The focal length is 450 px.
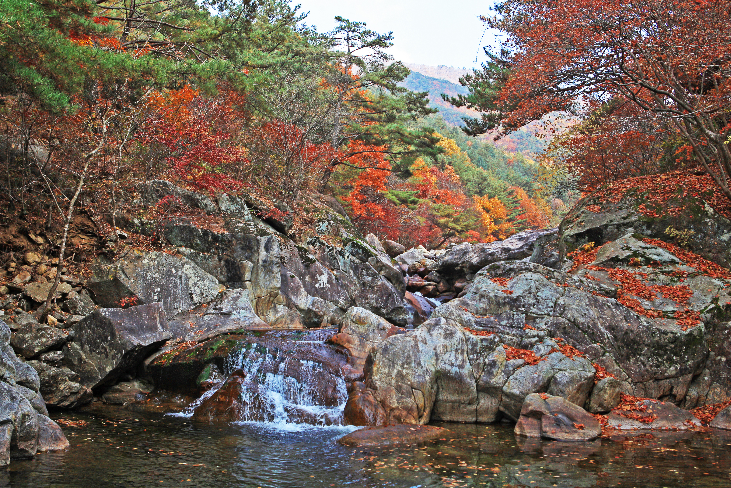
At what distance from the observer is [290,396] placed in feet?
30.1

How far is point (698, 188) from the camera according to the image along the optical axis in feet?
39.8

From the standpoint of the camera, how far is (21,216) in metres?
11.1

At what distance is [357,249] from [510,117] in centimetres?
711

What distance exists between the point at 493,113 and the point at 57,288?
49.9 ft

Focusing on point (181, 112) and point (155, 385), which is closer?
point (155, 385)

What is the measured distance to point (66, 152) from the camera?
11.3 m

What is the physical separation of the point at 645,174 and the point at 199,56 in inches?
584

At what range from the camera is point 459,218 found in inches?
1526

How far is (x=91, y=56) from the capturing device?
339 inches

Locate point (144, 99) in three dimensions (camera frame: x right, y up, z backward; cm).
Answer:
(-540, 353, -1113)

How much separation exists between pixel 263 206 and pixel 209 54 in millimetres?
5013

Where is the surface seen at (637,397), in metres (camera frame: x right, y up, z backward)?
(5.32, -2.99, -8.88)

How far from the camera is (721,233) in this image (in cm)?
1116

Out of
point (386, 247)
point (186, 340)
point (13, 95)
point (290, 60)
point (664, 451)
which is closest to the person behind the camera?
point (664, 451)

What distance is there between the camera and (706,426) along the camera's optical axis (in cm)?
813

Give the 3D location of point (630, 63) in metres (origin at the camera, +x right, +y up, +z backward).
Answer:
(6.99, 4.77, -12.08)

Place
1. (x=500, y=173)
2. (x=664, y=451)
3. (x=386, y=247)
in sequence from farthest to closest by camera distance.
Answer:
(x=500, y=173)
(x=386, y=247)
(x=664, y=451)

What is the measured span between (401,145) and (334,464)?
20.9 meters

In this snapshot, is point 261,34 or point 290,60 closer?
point 261,34

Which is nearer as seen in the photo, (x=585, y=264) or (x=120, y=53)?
(x=120, y=53)

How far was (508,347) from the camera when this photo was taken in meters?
9.21

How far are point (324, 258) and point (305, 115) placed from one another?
6.24 m
